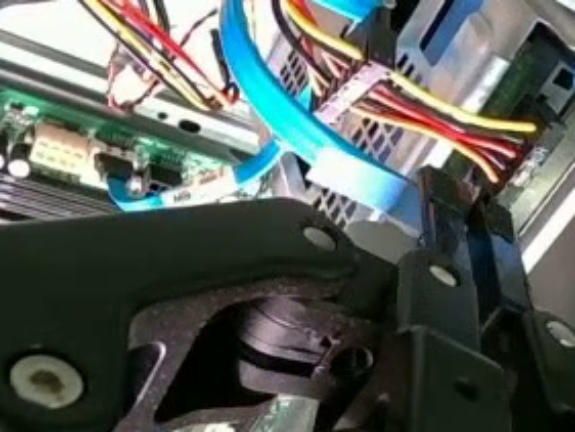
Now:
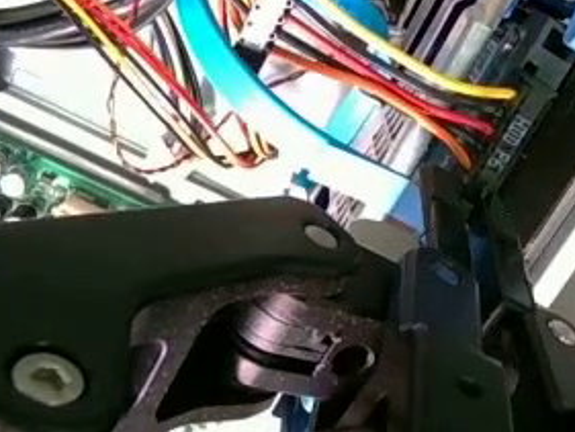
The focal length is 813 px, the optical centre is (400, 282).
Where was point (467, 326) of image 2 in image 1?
on the gripper
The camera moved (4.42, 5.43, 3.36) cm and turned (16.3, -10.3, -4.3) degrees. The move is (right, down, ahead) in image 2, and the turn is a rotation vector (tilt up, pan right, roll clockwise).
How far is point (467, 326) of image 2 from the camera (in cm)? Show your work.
Match in image 1: it moves with the camera, so can't triangulate
Depth by eye ~ 11.0 cm
